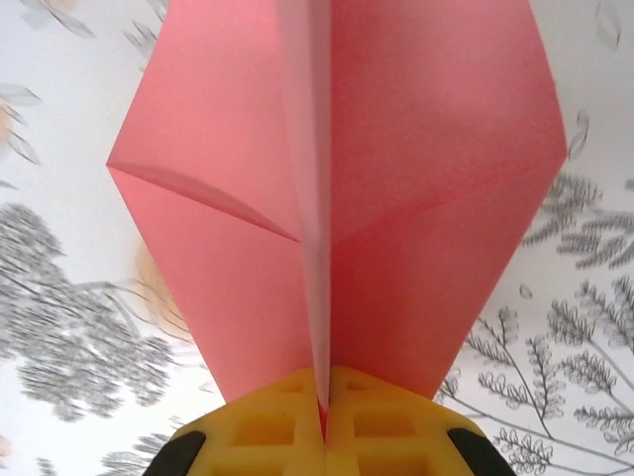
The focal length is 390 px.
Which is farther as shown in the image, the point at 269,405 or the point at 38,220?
the point at 38,220

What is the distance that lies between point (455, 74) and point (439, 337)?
6.4 centimetres

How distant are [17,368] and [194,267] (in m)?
0.077

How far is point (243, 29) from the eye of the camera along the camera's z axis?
96 millimetres

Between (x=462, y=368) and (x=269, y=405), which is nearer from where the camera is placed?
(x=269, y=405)

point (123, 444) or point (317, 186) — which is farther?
point (123, 444)

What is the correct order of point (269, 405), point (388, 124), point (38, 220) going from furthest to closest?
1. point (38, 220)
2. point (388, 124)
3. point (269, 405)

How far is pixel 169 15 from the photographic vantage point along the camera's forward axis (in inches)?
4.00

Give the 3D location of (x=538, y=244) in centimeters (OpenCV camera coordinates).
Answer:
(6.3, 0.2, 11.0)

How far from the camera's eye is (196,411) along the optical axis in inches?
4.73

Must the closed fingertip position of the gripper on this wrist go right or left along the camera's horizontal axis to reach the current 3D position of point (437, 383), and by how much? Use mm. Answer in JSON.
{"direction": "right", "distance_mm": 30}

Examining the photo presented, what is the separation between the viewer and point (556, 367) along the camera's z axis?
114mm

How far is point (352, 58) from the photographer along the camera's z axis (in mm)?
90

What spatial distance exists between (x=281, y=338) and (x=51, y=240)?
7.8 cm

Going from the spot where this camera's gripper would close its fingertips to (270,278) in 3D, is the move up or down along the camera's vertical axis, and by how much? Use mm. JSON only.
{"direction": "up", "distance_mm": 26}

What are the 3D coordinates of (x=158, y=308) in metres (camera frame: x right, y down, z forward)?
(-0.049, 0.022, 0.117)

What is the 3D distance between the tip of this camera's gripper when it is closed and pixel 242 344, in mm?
24

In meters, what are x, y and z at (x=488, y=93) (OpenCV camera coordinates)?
(0.039, -0.033, 0.089)

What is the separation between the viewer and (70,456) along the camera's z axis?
0.124m

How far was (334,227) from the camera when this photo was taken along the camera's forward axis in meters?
0.092

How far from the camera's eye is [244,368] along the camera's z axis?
0.103 metres

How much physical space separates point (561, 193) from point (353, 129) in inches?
2.52

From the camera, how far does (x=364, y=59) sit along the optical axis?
0.090 meters

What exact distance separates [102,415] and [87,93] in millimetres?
98

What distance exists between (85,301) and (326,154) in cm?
8.7

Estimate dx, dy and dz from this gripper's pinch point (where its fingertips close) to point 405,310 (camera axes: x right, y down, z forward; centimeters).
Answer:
(2.0, -1.7, 0.4)

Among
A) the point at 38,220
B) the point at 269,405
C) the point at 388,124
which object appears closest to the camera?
the point at 269,405
